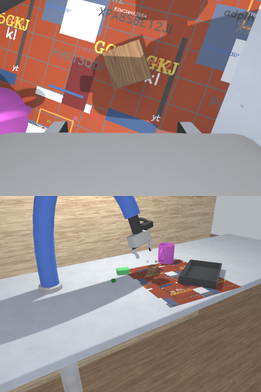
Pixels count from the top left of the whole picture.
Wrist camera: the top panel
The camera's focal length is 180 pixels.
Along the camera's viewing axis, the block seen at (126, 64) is 17cm out.
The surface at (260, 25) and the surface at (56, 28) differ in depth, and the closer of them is the surface at (260, 25).
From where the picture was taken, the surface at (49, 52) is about 22cm away.
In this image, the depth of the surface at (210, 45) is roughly 19cm.
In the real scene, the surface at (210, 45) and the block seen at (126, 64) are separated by 9cm, point to point.
